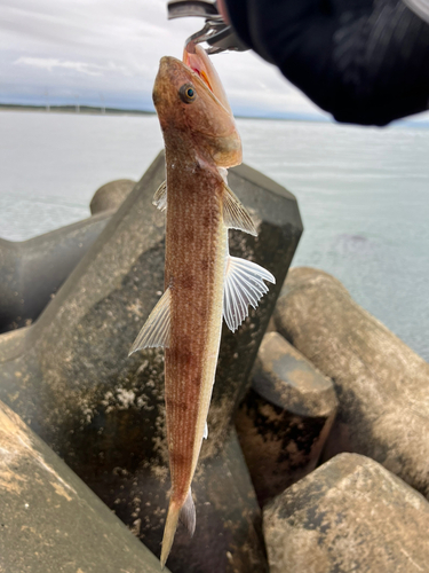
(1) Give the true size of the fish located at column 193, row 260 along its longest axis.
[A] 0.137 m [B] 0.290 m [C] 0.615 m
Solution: B
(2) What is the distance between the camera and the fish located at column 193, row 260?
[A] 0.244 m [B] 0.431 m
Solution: B
